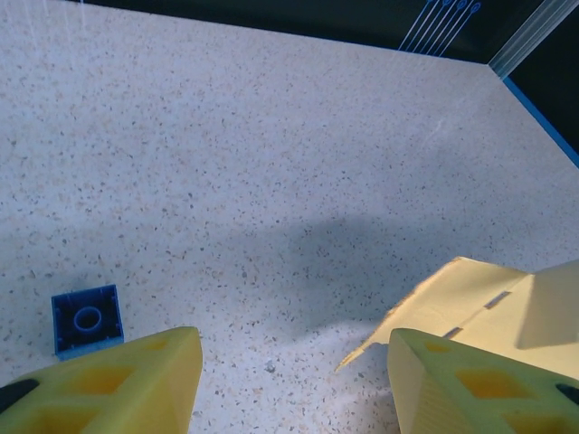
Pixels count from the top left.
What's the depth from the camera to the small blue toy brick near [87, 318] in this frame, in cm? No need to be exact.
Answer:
Approximately 19 centimetres.
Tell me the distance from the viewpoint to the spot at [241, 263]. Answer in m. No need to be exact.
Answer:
Approximately 0.28 metres.
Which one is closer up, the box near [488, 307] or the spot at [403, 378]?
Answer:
The spot at [403, 378].
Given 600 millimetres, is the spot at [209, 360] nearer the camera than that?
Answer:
Yes.
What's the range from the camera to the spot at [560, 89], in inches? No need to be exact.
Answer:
Approximately 27 inches.
